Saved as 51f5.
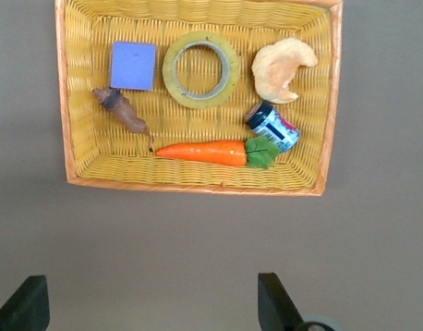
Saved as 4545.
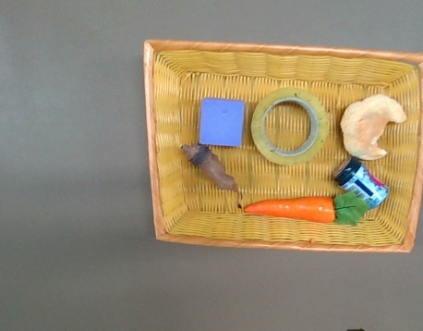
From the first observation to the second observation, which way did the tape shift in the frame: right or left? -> right
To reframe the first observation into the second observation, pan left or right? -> left
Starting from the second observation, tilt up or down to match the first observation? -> down
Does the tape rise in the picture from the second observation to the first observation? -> yes
